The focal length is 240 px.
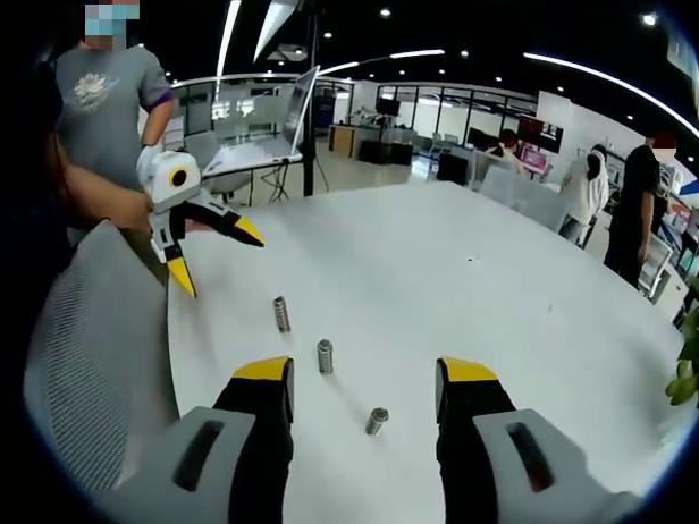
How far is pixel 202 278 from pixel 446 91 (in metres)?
6.28

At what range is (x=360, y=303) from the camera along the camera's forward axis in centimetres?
36.5

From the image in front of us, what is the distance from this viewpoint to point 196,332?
0.28m

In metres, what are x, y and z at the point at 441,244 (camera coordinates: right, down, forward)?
(0.222, -0.042, 0.546)

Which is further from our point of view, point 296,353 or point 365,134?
point 365,134

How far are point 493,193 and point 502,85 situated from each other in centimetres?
519.6

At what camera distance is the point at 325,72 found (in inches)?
187.56

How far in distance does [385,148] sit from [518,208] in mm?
4443

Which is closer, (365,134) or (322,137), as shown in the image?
(365,134)

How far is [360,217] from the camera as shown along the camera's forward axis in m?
0.64

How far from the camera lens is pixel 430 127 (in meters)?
4.91

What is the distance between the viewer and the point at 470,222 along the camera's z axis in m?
0.68

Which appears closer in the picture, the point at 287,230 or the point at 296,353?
the point at 296,353

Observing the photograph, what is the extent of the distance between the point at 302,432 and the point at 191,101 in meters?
6.77

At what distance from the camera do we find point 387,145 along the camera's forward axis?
15.594 feet

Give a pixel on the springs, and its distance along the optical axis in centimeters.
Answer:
[326, 355], 24.1 centimeters

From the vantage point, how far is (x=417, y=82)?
14.880ft

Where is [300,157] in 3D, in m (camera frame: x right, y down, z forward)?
(-0.129, -0.269, 0.568)
